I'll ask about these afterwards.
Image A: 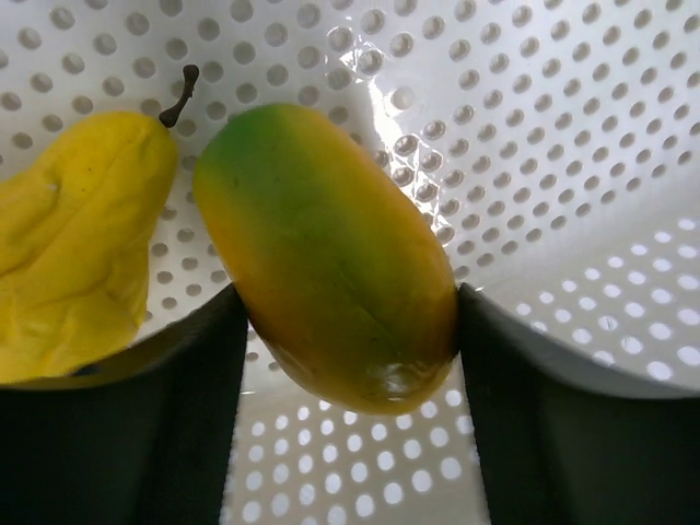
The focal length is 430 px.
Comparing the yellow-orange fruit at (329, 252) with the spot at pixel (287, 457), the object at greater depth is the spot at pixel (287, 457).
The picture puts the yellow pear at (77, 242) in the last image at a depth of 0.117 meters.
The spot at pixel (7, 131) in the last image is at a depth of 0.136 meters.
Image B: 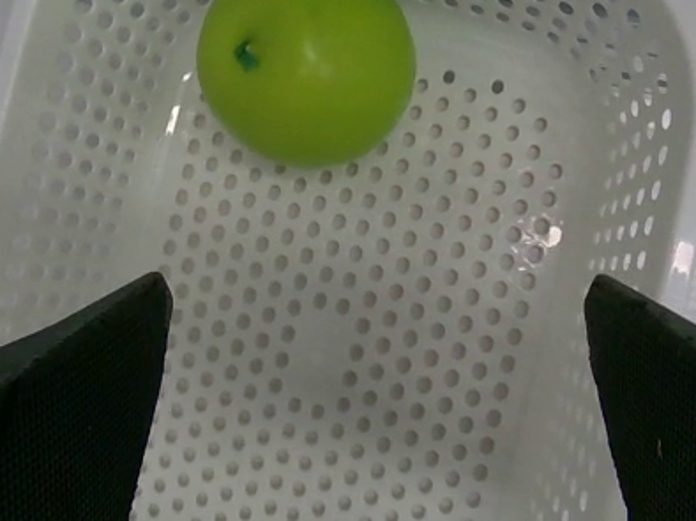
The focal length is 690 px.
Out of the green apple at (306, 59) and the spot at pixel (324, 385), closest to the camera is the green apple at (306, 59).
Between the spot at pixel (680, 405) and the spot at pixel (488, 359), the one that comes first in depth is the spot at pixel (680, 405).
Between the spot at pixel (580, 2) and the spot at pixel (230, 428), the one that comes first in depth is the spot at pixel (580, 2).
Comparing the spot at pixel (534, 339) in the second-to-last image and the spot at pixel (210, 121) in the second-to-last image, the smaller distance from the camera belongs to the spot at pixel (534, 339) in the second-to-last image.
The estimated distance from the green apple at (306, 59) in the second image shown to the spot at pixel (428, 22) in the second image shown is 0.081 meters.
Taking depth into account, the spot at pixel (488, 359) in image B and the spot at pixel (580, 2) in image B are 0.143 meters apart.
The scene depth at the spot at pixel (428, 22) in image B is 0.290 meters.
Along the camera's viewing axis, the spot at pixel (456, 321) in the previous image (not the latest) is 0.132 meters out.
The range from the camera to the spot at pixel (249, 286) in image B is 0.309 meters.
